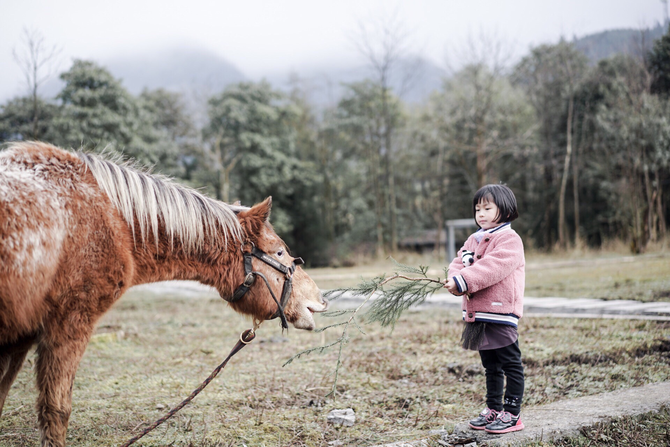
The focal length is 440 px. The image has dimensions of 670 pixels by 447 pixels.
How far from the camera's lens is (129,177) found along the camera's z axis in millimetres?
2631

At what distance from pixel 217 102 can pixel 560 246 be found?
21595 millimetres

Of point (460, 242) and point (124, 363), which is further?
point (460, 242)

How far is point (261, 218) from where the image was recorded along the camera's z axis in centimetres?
288

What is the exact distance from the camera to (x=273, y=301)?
9.46 ft

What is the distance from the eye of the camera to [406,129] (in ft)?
93.8

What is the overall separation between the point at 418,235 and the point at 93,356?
23.4 m

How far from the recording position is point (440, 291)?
35.3 ft

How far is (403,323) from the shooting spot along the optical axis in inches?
275

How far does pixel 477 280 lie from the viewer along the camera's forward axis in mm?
2602

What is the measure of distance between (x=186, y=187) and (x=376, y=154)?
25.7 metres

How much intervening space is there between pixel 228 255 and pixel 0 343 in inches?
48.9

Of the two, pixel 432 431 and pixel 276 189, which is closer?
pixel 432 431

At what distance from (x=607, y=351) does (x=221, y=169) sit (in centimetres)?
2535

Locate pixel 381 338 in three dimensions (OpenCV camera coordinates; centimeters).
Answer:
(64, 157, 601)

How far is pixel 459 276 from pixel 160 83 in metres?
36.2

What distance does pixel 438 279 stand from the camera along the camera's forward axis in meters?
2.80

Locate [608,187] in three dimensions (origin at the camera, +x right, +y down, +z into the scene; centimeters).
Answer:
(1316, -172, 2105)

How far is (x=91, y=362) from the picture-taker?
5.15 meters

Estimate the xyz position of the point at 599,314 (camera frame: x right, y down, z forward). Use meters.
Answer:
(3.83, 1.31, 6.34)

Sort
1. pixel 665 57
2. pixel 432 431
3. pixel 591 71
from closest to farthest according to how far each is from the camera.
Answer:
1. pixel 432 431
2. pixel 665 57
3. pixel 591 71

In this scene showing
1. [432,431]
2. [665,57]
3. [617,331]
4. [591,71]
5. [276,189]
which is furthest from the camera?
[276,189]

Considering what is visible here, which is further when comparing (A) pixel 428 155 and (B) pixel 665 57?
(A) pixel 428 155
